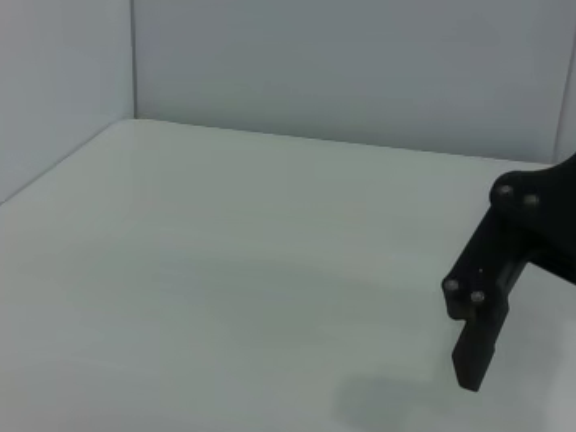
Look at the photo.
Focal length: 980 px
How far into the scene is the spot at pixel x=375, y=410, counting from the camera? 51.2 cm
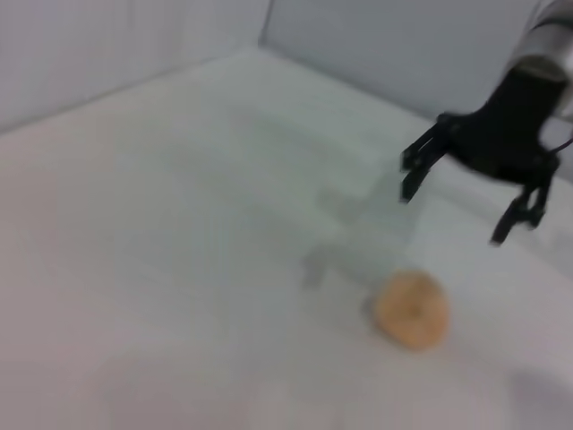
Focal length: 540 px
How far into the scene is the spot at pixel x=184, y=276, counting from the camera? 42.7 cm
